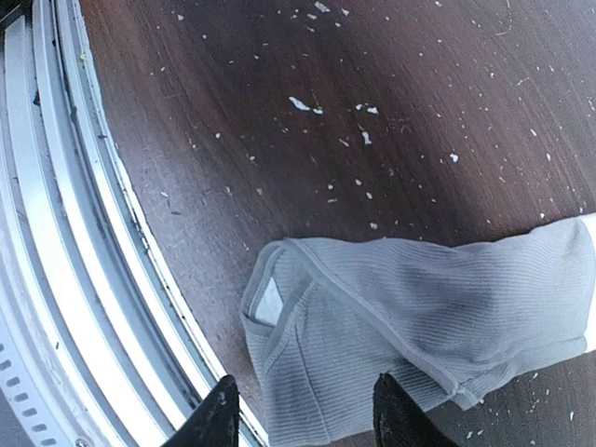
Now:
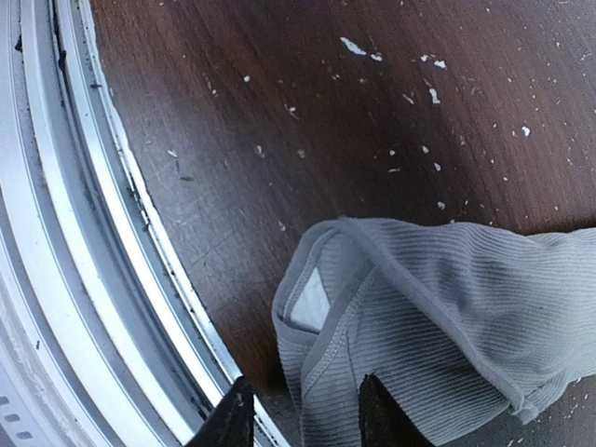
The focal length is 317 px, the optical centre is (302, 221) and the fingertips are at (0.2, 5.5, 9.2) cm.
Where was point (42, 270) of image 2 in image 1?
[63, 285]
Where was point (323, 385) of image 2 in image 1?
[279, 367]
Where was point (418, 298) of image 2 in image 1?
[345, 296]
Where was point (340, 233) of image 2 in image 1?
[286, 250]
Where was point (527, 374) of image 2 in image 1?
[460, 364]
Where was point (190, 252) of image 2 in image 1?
[179, 268]
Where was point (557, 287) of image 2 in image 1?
[476, 287]
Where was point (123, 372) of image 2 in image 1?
[128, 368]
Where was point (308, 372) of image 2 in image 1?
[267, 356]
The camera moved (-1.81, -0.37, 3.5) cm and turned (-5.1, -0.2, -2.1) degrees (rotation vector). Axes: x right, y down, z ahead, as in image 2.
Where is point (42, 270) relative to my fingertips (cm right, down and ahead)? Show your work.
Same point in image 1: (63, 285)
Lens distortion: large, but it has little effect on this depth
With the camera's turn undone = (63, 285) rotated by (5.1, 0.2, 2.1) degrees = (66, 247)
Disparity in x = 66 - 42 = 24 px
Pixels from centre = 66 - 302 = -236 px
Depth = (focal length * move right - pixels from centre * move ahead) / disparity = (317 * (-1.81) - (-236) * 3.5) / 24 = (-573.77 - (-826)) / 24 = 252.23 / 24 = 10.5 cm
Right of the camera ~ -11.4 cm
Down from the camera ~ 2.2 cm
Offset = (right, down, depth) - fingertips = (-11.4, 2.2, 10.5) - (0.2, 5.5, 9.2) = (-11.6, -3.3, 1.3) cm
Is that point where the fingertips would close? no
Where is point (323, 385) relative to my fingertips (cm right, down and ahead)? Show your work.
Same point in image 1: (279, 367)
Lens distortion: large, but it has little effect on this depth
With the camera's turn undone = (279, 367) rotated by (5.1, 0.2, 2.1) degrees = (276, 333)
Disparity in y = 333 - 385 = -52 px
Pixels from centre = 333 - 221 = 112 px
Depth = (focal length * move down - pixels from centre * move ahead) / disparity = (317 * (-0.37) - 112 * 3.5) / (-52) = (-117.29 - 392) / (-52) = -509.29 / (-52) = 9.8 cm
Right of the camera ~ 0.7 cm
Down from the camera ~ 5.6 cm
Offset = (right, down, depth) - fingertips = (0.7, 5.6, 9.8) - (0.2, 5.5, 9.2) = (0.5, 0.1, 0.6) cm
Is that point where the fingertips would close? yes
